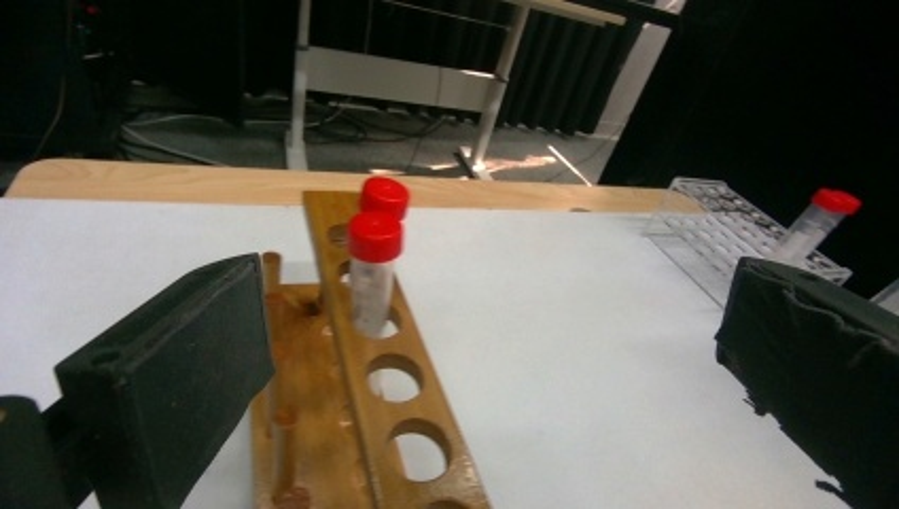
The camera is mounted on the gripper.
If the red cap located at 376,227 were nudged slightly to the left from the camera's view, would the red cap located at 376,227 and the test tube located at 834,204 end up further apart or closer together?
Further apart
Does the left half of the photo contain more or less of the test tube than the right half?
Less
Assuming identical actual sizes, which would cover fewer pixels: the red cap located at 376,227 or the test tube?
The test tube
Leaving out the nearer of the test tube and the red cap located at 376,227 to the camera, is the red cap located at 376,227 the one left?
No
